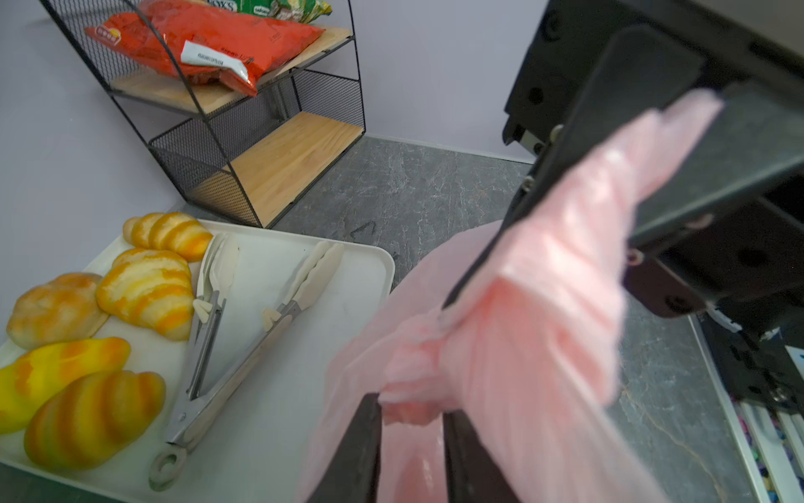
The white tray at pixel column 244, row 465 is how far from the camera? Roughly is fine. 24 centimetres.
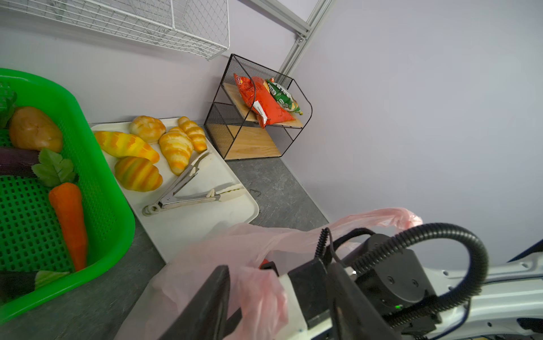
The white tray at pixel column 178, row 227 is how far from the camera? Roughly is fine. 41 centimetres.
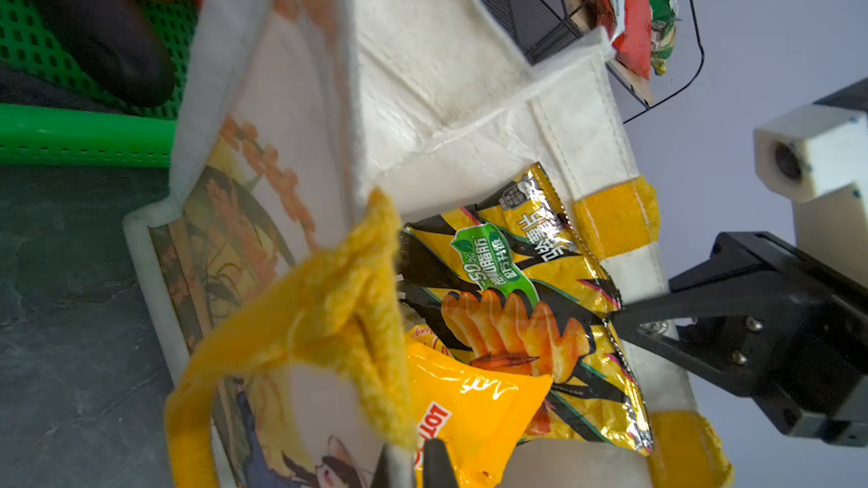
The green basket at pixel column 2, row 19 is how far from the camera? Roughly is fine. 20 centimetres.
